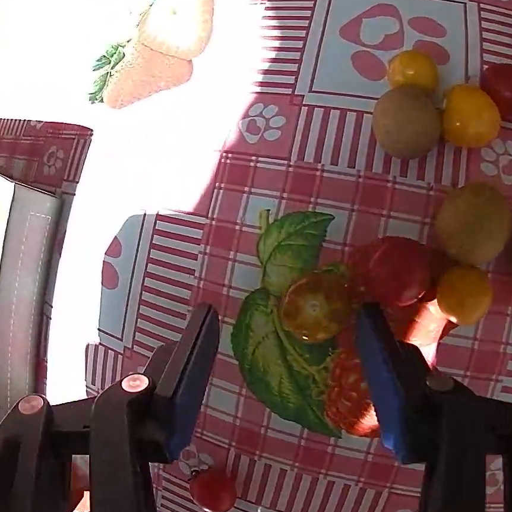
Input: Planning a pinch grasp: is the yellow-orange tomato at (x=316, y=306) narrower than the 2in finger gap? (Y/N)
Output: Y.
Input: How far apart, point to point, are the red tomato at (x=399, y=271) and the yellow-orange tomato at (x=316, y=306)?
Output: Around 1in.
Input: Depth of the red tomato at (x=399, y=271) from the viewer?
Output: Around 4in.
